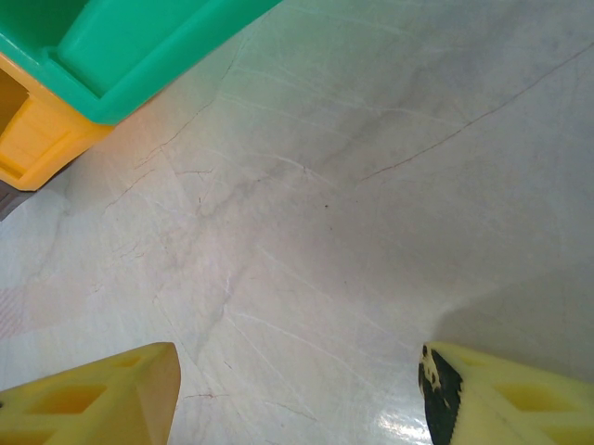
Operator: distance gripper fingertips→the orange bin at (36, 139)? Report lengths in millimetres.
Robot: 162 millimetres
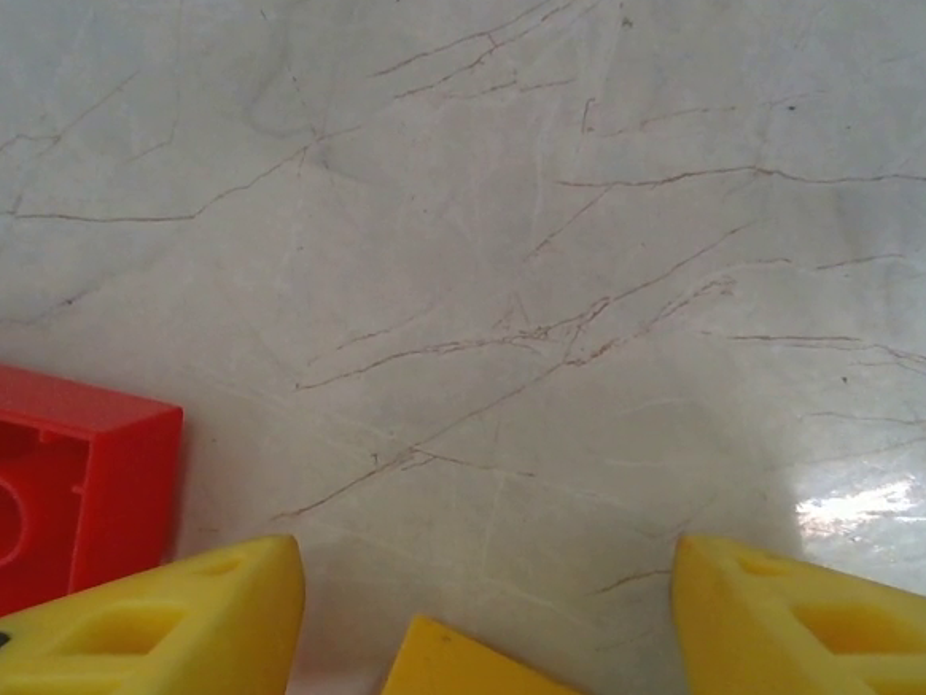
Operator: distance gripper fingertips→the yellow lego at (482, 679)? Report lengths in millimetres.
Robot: 15 millimetres
